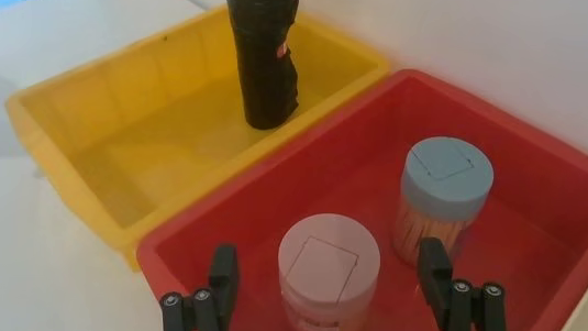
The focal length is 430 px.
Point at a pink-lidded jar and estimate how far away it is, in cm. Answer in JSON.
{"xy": [328, 297], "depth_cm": 19.5}
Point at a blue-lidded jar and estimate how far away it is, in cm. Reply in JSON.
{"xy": [446, 187], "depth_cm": 24.0}
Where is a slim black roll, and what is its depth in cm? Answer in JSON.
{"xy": [259, 29], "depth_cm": 31.6}
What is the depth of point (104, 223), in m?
0.261
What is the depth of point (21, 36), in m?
0.528
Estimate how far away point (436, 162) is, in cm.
25.1
